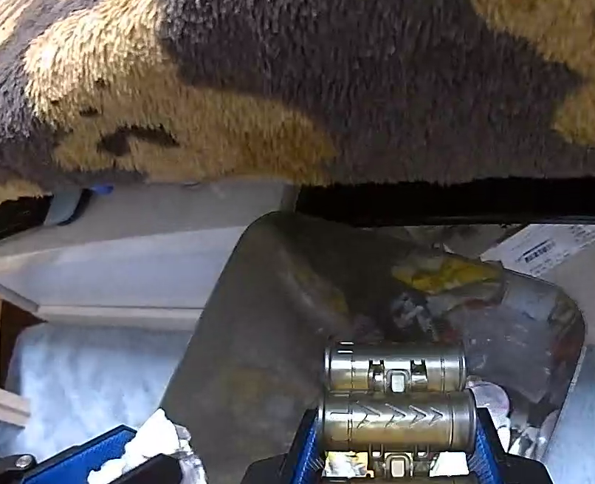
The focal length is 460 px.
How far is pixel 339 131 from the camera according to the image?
0.494 ft

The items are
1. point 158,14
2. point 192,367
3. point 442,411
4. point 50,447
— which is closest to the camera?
point 442,411

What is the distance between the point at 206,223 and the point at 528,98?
226 mm

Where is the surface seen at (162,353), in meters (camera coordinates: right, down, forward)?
(-0.179, 0.136, 0.558)

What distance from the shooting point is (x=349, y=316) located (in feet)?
0.70

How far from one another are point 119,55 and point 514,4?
0.12 m

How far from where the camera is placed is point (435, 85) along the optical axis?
0.12 metres

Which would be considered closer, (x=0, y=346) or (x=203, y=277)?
(x=203, y=277)

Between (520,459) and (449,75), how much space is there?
3.98 inches

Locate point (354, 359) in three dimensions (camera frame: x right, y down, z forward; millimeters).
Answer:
(15, 31, 118)

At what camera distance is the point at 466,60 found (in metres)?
0.11

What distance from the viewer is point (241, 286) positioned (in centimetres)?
25.1

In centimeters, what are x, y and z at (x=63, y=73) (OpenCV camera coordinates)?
(-8.8, -6.4, 14.4)

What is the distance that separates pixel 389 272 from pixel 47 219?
0.33 metres

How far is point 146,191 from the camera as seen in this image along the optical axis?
13.56 inches

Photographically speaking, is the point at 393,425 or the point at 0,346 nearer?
the point at 393,425

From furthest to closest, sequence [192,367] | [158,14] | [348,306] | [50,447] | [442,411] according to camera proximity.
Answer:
[50,447] → [192,367] → [348,306] → [158,14] → [442,411]

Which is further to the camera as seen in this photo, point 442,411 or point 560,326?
point 560,326

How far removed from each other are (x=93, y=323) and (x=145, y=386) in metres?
0.16

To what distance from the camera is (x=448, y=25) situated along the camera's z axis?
4.00 inches

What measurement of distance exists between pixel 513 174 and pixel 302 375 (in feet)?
0.43

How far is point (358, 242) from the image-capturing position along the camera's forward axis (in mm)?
231

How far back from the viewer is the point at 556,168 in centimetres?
13.9
